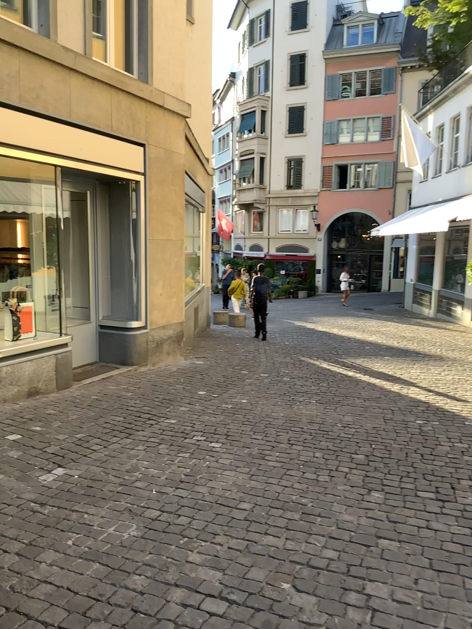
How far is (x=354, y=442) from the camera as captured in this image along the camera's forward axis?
4.16 metres

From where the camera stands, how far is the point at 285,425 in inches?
181

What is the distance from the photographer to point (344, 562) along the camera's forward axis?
95.7 inches

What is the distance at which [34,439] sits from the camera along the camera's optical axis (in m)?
4.00

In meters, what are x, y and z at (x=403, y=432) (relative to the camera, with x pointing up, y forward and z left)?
(-1.06, 4.42, -1.42)

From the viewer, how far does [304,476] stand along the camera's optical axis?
3449 millimetres

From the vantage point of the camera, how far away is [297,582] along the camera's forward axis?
2.28m

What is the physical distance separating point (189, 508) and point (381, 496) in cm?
117

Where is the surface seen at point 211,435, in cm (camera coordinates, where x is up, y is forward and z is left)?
(-104, 427, 19)

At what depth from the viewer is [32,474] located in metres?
3.39

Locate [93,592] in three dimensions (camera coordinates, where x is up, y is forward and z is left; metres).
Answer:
(-1.19, 2.19, 0.59)

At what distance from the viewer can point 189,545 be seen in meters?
2.56

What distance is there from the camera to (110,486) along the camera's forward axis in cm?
322

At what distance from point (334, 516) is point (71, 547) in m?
1.39
